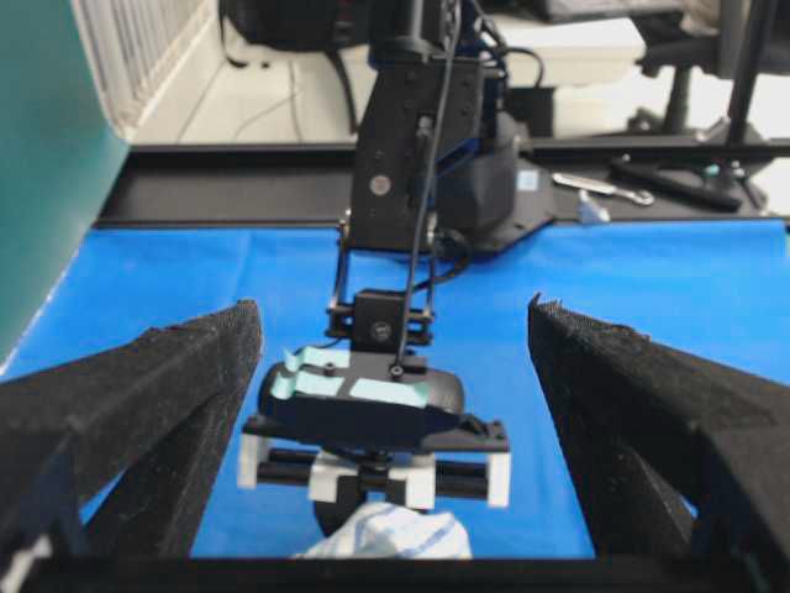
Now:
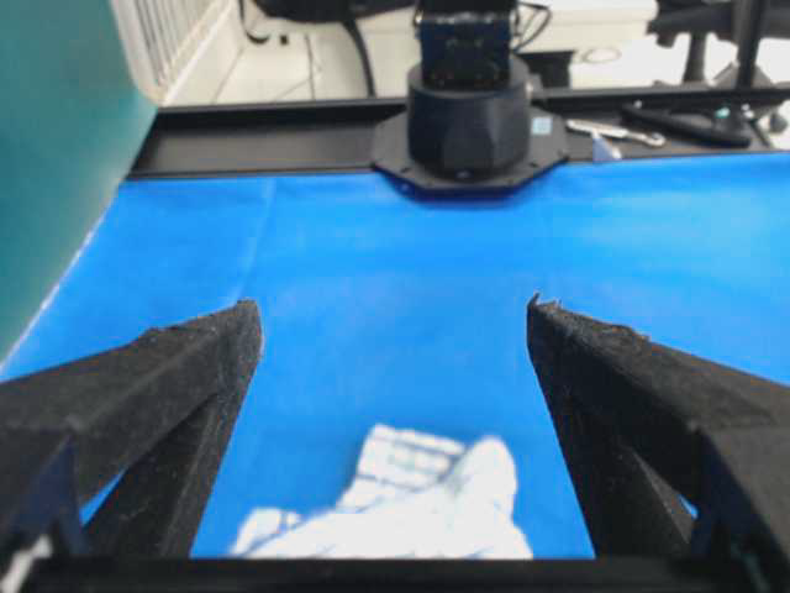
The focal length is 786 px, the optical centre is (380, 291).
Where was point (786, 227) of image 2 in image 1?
[779, 303]
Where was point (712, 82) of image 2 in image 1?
[703, 136]
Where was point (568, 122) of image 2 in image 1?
[555, 176]
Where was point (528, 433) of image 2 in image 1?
[513, 538]
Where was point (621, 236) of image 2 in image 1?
[609, 308]
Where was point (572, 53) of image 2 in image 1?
[555, 89]
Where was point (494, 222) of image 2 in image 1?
[478, 289]
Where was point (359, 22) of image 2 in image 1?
[342, 53]
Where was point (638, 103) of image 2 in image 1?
[626, 156]
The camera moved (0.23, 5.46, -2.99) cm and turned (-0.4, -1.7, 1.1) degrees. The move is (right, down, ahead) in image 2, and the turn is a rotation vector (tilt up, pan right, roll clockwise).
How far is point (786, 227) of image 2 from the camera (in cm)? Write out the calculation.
In image 1: (779, 303)
Lens distortion: small
Without the rotation = (779, 303) rotated by (0.4, 1.7, -1.1) degrees = (809, 290)
Shift in y = 290 - 227 = 63 px
Pixels from centre = 290 - 291 = -1 px
Depth = (focal length * move down - pixels from centre * move ahead) / shift = (786 * 5.46 - (-1) * (-2.99)) / 63 = (4291.56 - 2.99) / 63 = 4288.57 / 63 = 68.1 cm
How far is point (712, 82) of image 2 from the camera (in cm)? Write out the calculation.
In image 1: (703, 136)
Lens distortion: small
Without the rotation = (703, 136) rotated by (0.4, 1.7, -1.1) degrees = (728, 122)
Shift in y = 122 - 82 = 40 px
Pixels from centre = 122 - 291 = -169 px
Depth = (focal length * move down - pixels from centre * move ahead) / shift = (786 * 5.46 - (-169) * (-2.99)) / 40 = (4291.56 - 505.31) / 40 = 3786.25 / 40 = 94.7 cm
